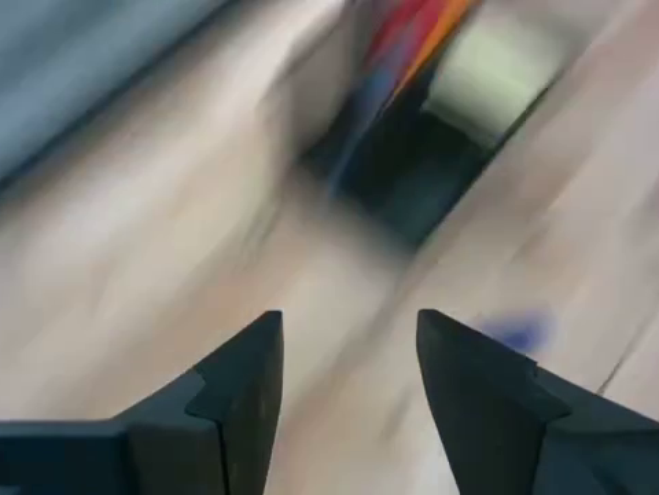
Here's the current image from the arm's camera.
Input: Is pixel 400,433 at a shallower depth than pixel 240,76?
Output: Yes
Input: Which one is less deep in the scene, pixel 278,183 or pixel 107,459?
Output: pixel 107,459
Input: Tell me the distance between the camera and pixel 427,289. [metres] Leave out the unit.
Output: 0.275
